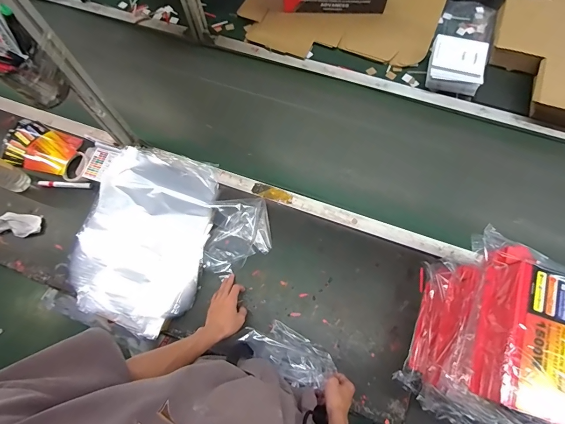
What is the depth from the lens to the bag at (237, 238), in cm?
80.4
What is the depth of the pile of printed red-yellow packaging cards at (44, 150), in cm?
90.8
